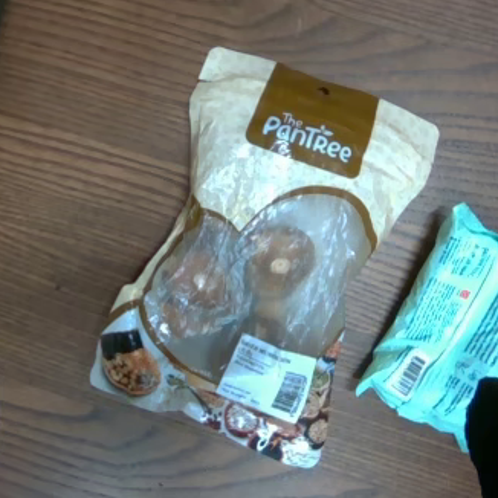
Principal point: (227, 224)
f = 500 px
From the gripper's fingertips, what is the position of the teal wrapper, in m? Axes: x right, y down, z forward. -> 0.152, -0.001, 0.187
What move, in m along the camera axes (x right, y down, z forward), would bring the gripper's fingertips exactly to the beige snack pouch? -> -0.003, 0.036, 0.184
